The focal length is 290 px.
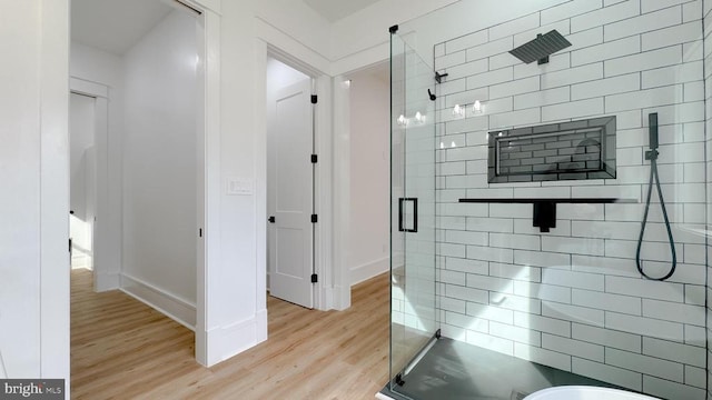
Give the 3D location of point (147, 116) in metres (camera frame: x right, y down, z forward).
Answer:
(-2.26, -0.91, 3.12)

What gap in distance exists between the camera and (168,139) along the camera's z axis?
280 centimetres

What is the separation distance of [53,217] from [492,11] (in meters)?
2.85

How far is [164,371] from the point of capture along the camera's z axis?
6.17ft

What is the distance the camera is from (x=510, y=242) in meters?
2.02

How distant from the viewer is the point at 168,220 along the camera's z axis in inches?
111

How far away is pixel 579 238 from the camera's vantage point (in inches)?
70.6

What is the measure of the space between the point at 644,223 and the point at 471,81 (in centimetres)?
138

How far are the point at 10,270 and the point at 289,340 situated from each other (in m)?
1.66

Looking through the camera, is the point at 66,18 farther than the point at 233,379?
No

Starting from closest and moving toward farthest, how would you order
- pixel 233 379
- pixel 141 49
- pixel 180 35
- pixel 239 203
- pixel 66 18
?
1. pixel 66 18
2. pixel 233 379
3. pixel 239 203
4. pixel 180 35
5. pixel 141 49

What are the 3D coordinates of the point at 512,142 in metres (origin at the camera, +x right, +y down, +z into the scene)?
(1.08, -0.40, 2.00)

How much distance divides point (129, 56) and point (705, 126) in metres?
5.08

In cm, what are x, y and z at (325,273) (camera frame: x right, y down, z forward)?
(-31, 75, 294)

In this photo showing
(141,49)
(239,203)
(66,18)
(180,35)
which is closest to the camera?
(66,18)

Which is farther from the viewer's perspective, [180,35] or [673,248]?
[180,35]

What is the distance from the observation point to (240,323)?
2141 millimetres

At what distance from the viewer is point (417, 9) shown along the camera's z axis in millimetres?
2404

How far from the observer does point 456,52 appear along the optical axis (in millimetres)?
2203

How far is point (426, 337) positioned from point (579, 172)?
1.51m

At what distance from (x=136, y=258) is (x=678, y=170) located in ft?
15.3

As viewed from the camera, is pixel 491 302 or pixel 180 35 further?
pixel 180 35

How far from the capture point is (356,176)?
13.0 ft
